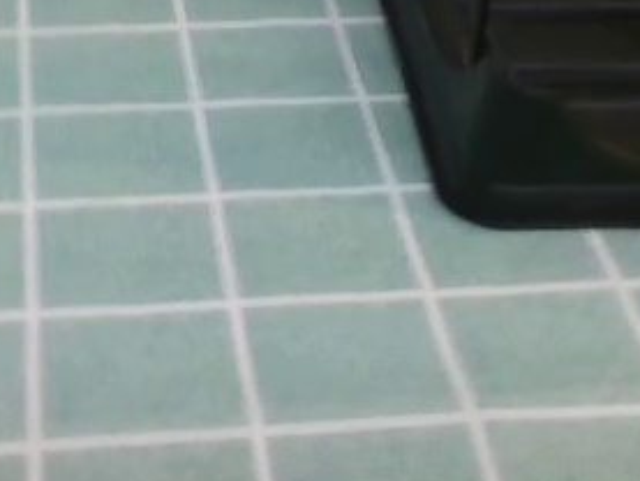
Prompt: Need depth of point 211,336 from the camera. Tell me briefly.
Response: From where the picture was taken, point 211,336 is about 32.1 centimetres away.

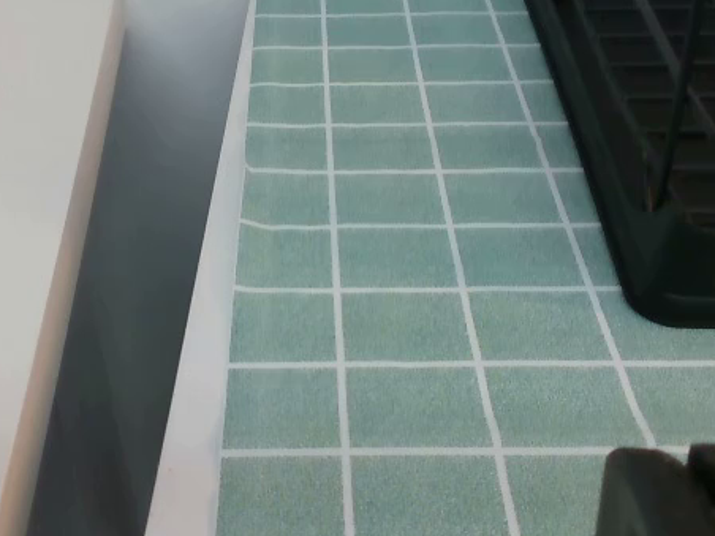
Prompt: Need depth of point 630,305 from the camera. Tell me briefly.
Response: From where the picture was taken, point 630,305 is about 35.9 centimetres away.

